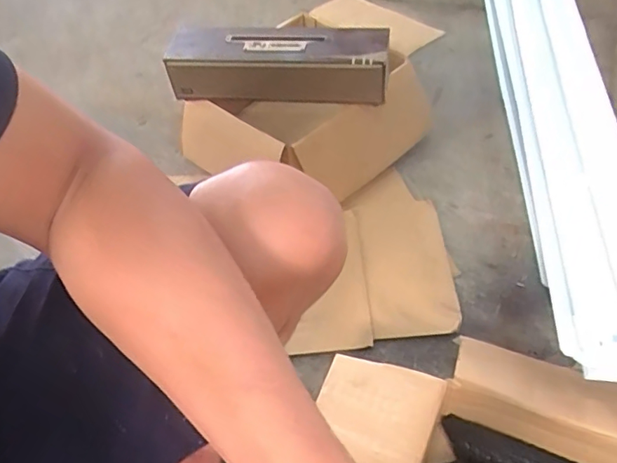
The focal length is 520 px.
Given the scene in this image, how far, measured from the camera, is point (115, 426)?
1.331 feet

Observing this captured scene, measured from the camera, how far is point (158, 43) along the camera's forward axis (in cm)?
138.8

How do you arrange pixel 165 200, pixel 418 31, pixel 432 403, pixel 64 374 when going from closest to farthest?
pixel 165 200
pixel 64 374
pixel 432 403
pixel 418 31

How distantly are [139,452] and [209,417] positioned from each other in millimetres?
195

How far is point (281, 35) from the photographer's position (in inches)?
36.63

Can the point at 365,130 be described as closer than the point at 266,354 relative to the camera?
No

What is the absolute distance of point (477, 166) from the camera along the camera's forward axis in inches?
38.94

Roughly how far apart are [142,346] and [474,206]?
2.428 ft

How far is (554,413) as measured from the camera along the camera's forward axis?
0.561m

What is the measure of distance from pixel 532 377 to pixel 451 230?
0.316 meters

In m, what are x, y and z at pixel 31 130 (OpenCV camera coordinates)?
(-0.154, -0.056, 0.292)

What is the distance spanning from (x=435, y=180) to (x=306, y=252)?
686mm

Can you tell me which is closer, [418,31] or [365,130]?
[365,130]

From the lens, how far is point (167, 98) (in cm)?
133.4

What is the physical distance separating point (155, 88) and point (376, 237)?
80.1 centimetres

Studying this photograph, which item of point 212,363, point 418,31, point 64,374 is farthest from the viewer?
point 418,31

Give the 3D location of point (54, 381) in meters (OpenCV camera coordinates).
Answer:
(-0.194, 0.115, 0.399)

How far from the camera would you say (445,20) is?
141.2 cm

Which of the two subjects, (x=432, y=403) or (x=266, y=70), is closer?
(x=432, y=403)

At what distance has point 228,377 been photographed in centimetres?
24.7

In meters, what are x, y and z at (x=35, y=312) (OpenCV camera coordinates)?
(-0.207, 0.061, 0.396)

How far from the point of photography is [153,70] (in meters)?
1.352

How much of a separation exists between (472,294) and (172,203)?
1.991 feet
